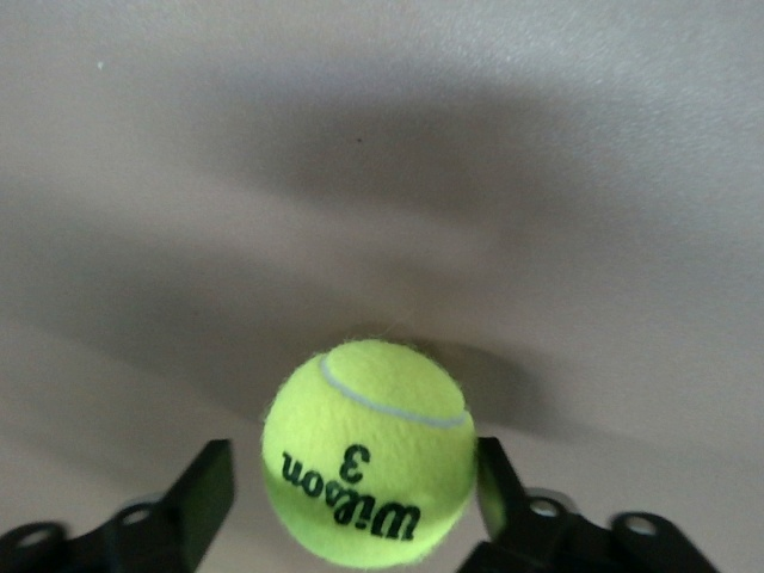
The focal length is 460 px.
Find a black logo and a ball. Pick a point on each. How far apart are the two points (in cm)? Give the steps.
Black logo: at (351, 506), depth ≈ 11.6 cm
Ball: at (370, 442), depth ≈ 11.7 cm
Difference across the image ≈ 1.7 cm
Depth difference = 11.7 - 11.6 = 0.1 cm
Total distance = √(difference across the image² + depth difference²) = √(1.7² + 0.1²) = 1.7 cm
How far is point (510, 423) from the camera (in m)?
0.169
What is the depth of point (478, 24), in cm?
12.8
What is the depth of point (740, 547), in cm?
16.5
